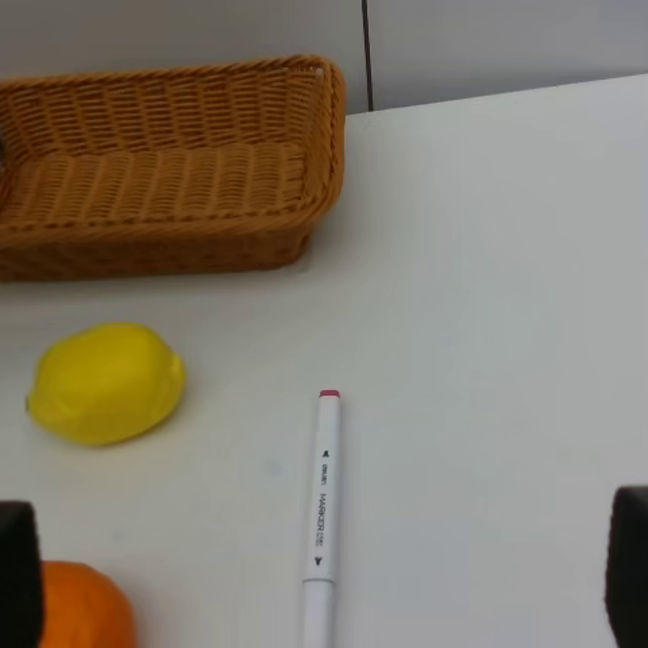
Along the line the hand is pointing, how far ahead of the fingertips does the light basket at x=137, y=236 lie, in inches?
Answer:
15.4 in.
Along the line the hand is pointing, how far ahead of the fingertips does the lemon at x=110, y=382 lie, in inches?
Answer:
11.5 in.
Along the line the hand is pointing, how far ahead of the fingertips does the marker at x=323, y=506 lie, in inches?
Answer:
9.9 in.
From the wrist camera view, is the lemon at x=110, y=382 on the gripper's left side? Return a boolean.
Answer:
True
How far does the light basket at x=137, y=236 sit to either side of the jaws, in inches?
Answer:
4.0 in to the left.
